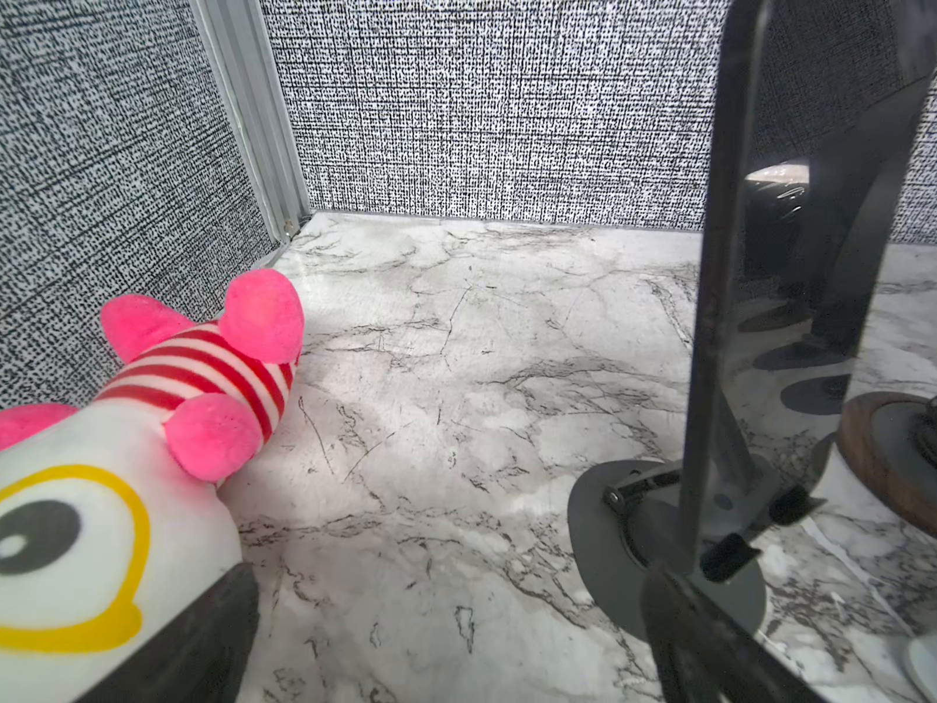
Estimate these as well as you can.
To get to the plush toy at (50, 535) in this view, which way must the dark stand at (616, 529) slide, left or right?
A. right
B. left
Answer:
B
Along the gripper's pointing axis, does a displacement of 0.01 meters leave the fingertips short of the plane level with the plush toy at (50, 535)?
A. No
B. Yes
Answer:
B
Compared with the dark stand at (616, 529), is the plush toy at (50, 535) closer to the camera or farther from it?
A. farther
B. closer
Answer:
B
